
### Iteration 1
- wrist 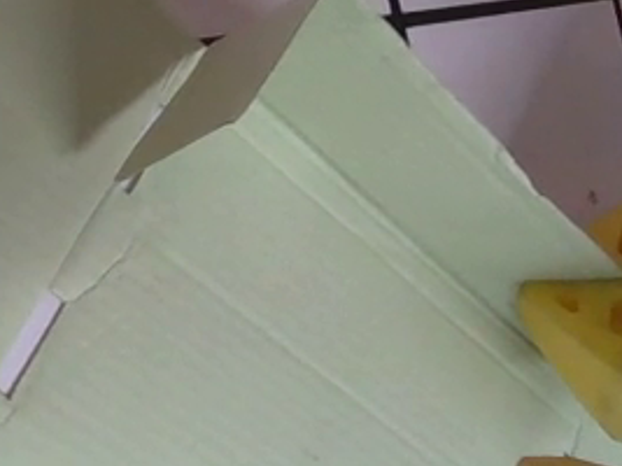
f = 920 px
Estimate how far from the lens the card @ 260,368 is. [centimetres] It's about 19.7 cm away.
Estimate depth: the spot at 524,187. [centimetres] Approximately 20.3 cm.

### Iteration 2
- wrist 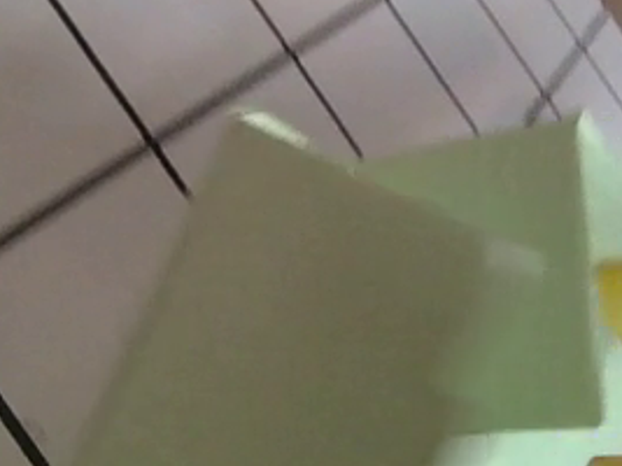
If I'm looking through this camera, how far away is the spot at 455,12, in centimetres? Around 50.4 cm.
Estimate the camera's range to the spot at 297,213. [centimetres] Roughly 11.1 cm.
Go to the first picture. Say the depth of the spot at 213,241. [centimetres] The depth is 19.2 cm.
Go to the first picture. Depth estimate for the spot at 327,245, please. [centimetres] Its depth is about 21.2 cm.
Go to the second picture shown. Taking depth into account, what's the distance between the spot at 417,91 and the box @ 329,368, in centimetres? I get 34.4 cm.
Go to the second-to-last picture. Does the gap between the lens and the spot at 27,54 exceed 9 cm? yes
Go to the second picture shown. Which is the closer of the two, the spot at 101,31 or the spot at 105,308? The spot at 105,308 is nearer.
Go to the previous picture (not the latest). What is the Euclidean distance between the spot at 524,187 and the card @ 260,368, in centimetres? That's roughly 6.8 cm.
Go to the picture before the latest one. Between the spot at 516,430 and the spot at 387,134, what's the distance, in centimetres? Best guess: 9.3 cm.
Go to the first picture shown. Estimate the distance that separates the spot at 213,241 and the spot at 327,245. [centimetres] ~3.1 cm
